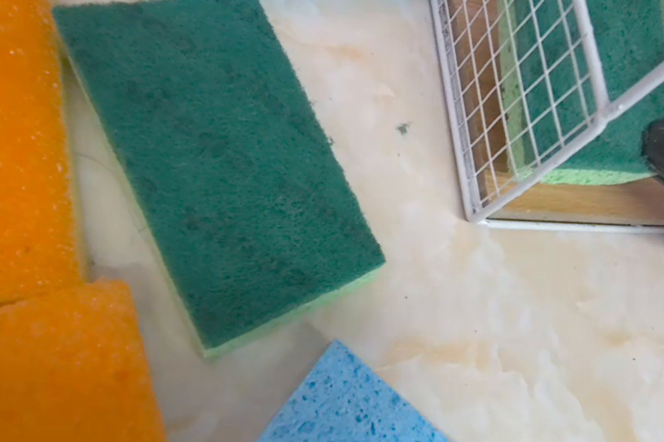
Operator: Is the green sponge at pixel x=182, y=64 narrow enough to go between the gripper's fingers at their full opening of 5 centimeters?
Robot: No.
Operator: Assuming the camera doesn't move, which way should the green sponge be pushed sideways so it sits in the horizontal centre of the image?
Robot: right
